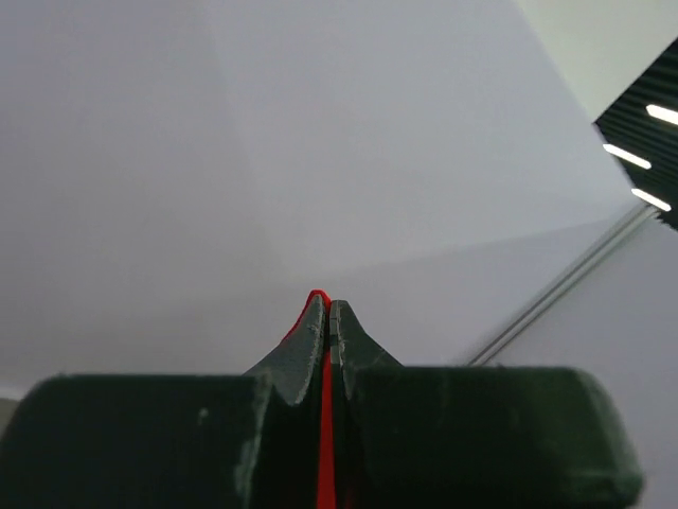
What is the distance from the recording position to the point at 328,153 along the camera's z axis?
0.611m

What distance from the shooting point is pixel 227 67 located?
1.672 ft

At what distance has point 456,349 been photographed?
966 millimetres

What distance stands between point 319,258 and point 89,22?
438 millimetres

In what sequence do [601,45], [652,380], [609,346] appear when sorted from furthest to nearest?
[609,346] → [652,380] → [601,45]

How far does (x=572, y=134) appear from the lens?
0.736 metres

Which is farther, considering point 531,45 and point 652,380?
point 652,380

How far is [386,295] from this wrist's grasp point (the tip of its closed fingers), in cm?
66.5

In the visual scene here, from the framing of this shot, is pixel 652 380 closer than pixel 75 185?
No

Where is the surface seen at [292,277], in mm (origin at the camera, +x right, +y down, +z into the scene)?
(-81, 35, 715)

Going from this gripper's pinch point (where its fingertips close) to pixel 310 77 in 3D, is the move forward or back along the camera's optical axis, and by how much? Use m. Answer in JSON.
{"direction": "forward", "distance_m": 0.397}

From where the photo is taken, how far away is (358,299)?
78.9 centimetres

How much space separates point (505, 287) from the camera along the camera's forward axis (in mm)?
905

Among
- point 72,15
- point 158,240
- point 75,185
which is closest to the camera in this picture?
point 72,15

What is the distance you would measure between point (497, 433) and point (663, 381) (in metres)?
0.916

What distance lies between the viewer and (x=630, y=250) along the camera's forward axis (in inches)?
33.61

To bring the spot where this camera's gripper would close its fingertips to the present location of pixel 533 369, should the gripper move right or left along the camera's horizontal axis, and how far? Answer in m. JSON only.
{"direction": "right", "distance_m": 0.020}

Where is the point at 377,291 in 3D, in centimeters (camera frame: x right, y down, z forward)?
(7.1, 6.5, 79.2)

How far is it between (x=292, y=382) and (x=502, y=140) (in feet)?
2.336

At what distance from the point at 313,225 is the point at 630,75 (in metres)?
0.602

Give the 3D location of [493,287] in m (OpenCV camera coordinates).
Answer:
(0.329, 0.067, 0.892)

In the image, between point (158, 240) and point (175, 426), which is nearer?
point (175, 426)

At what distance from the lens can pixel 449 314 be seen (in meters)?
0.893

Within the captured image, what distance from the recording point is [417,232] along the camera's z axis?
74.5 centimetres

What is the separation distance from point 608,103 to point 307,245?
0.585m

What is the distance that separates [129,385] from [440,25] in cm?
63.8

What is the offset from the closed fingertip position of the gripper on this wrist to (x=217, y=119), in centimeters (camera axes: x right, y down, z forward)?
(-15.6, -19.7, 38.9)
